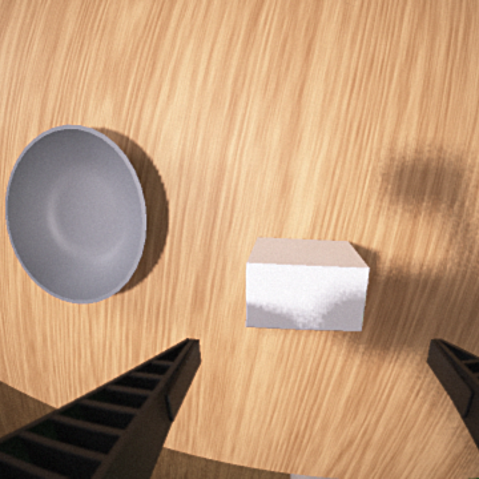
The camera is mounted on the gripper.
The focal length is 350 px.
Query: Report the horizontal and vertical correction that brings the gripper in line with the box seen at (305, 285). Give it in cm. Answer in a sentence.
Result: Go 0.2cm to the left and 0.7cm up.
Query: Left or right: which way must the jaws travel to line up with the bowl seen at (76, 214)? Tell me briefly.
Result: Left, as far as I can tell.
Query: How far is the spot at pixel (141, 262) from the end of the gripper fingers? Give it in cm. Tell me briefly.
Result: 17.7cm in a straight line.
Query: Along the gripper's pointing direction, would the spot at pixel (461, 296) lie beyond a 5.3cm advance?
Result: Yes
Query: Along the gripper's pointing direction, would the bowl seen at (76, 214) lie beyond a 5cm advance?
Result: Yes
